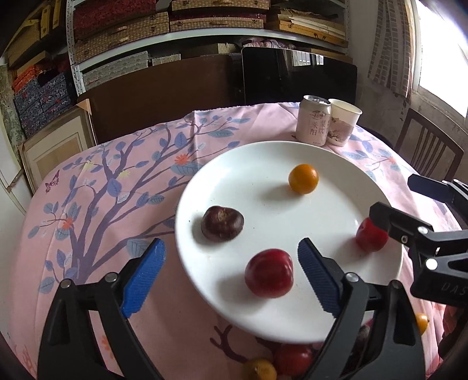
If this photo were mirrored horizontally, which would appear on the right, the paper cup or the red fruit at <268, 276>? The red fruit.
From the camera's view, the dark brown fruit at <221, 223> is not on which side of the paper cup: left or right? Right.
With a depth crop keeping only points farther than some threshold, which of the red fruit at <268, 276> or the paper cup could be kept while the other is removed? The paper cup.
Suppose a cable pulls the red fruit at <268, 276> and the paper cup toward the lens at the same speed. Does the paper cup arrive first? No.
